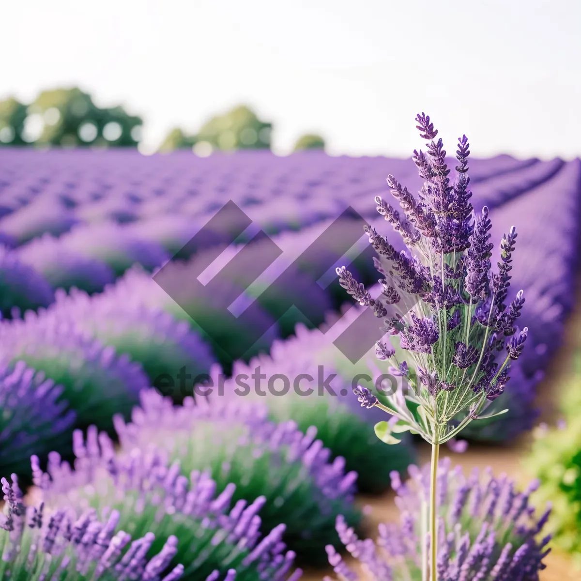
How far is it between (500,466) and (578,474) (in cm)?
69

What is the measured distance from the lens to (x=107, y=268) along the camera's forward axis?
5.72 metres

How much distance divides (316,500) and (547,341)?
302 cm

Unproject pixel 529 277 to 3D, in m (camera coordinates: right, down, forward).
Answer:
(2.10, -0.11, 5.22)

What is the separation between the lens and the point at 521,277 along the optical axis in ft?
16.8

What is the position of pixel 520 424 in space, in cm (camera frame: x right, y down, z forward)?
(124, 73, 321)

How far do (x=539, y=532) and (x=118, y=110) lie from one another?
44246 mm

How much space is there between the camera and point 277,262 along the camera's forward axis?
5121 mm

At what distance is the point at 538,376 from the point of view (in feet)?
9.70

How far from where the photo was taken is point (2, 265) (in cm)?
435

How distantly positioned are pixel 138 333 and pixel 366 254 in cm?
313

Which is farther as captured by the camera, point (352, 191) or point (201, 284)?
point (352, 191)

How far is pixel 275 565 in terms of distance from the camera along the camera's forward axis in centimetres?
169

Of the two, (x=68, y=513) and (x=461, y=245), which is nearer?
(x=461, y=245)

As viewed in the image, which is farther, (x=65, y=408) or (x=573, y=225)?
(x=573, y=225)

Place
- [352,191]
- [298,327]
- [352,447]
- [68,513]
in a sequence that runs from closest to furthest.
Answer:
1. [68,513]
2. [352,447]
3. [298,327]
4. [352,191]

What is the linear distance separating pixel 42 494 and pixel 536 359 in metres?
3.16

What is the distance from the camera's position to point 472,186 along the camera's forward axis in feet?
44.5

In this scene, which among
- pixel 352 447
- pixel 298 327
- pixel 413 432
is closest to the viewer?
pixel 413 432

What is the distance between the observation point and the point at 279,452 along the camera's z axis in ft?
7.11

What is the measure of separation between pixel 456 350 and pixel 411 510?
3.42 ft

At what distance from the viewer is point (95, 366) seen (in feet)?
9.90

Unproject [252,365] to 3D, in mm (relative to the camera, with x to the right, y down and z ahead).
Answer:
(-196, 393, 3104)
